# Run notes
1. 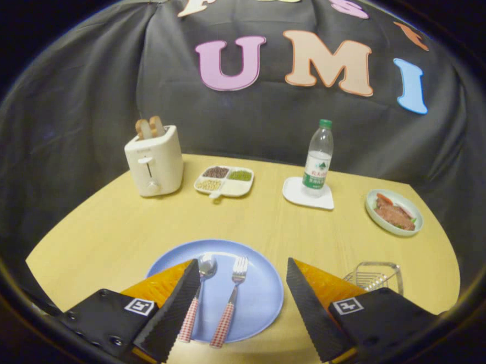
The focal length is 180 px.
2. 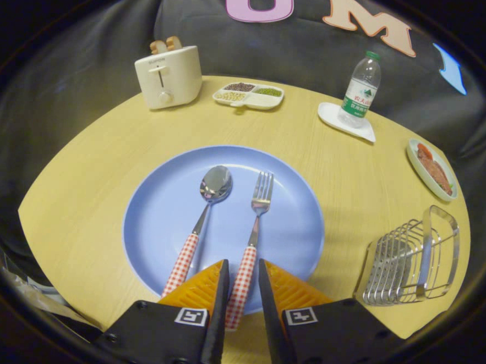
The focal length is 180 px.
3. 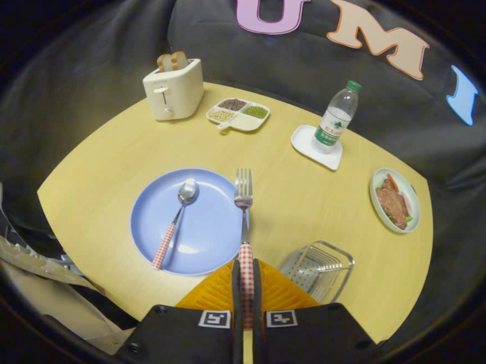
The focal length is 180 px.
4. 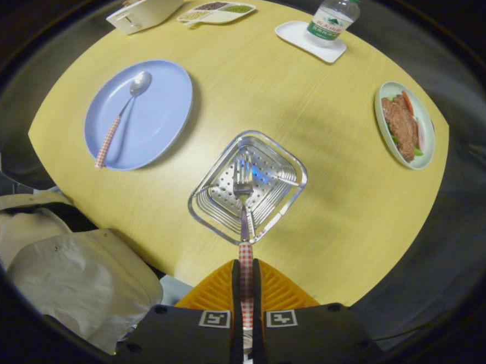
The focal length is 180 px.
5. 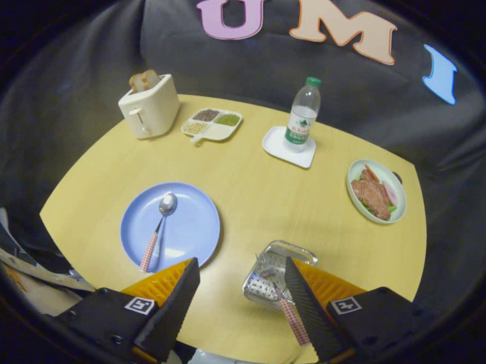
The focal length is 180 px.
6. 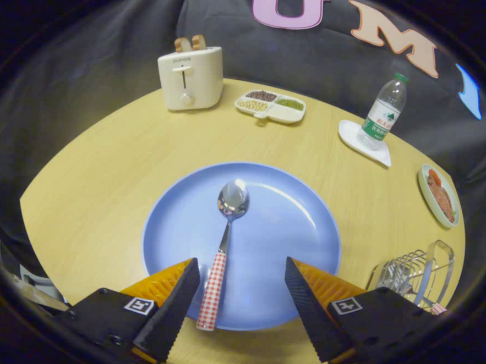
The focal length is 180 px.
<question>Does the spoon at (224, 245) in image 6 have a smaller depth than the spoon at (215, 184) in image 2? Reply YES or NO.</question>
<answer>YES</answer>
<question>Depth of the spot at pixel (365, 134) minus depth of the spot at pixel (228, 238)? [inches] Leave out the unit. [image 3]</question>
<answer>9.6</answer>
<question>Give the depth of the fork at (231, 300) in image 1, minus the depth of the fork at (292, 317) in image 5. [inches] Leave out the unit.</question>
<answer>2.1</answer>
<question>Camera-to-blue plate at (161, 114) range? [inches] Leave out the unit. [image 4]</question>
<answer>9.6</answer>
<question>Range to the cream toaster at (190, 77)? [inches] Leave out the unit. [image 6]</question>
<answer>11.9</answer>
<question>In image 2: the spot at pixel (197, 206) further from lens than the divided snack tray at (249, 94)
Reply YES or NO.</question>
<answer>NO</answer>
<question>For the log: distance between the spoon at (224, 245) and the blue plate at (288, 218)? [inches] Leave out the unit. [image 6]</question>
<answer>3.4</answer>
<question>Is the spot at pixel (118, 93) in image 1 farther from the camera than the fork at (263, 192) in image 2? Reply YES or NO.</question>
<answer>YES</answer>
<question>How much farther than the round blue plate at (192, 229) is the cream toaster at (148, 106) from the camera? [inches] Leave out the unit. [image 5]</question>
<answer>2.8</answer>
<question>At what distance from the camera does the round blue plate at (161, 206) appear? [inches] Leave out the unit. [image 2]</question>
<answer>7.7</answer>
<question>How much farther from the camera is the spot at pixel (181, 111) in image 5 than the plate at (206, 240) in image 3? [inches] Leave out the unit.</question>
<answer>12.2</answer>
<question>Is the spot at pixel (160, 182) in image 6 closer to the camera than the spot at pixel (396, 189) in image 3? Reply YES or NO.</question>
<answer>YES</answer>
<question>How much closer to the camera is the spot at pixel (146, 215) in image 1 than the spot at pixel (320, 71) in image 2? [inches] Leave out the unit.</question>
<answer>2.6</answer>
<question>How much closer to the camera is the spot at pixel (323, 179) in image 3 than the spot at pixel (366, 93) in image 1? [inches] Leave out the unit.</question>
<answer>3.1</answer>
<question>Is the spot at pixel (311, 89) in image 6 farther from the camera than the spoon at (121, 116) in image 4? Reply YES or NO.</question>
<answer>YES</answer>
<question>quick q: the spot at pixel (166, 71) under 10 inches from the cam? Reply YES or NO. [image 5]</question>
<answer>NO</answer>
